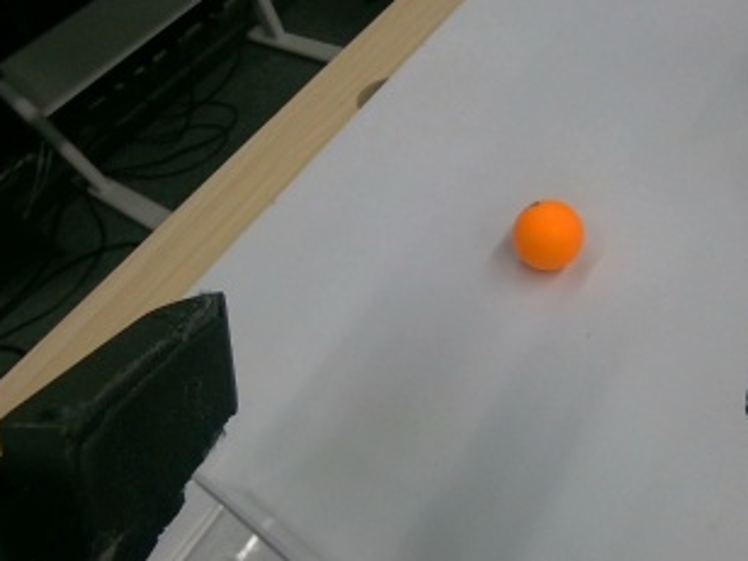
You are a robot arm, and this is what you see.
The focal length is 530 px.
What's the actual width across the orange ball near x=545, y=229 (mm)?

41 millimeters

